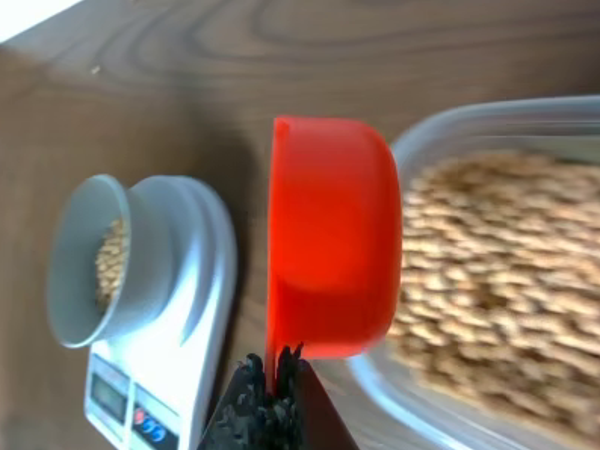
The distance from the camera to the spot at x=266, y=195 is 34 cm.
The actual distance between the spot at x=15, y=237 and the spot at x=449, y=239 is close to 66 cm.
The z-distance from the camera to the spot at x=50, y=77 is 68 cm.
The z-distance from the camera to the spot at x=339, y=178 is 11 cm.
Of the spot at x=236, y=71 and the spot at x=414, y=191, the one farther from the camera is the spot at x=236, y=71.
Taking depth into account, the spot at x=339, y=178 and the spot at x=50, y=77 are 71 cm apart.
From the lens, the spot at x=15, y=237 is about 66 cm away.
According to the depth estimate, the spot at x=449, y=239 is 19 cm from the camera.
